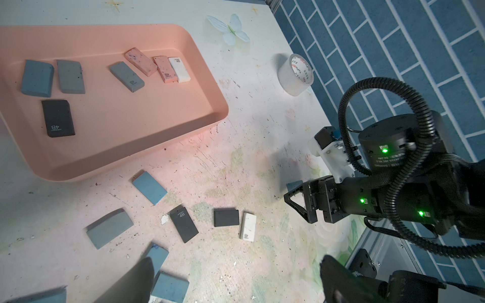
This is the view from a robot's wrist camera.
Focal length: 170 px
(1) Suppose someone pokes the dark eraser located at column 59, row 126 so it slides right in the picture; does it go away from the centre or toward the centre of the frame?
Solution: toward the centre
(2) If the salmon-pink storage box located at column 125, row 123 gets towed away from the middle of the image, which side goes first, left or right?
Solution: left
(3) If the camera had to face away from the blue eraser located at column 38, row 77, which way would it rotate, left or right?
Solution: right
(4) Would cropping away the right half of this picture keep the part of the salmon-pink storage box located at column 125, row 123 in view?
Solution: yes
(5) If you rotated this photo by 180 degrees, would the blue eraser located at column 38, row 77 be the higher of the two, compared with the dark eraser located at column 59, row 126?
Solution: no
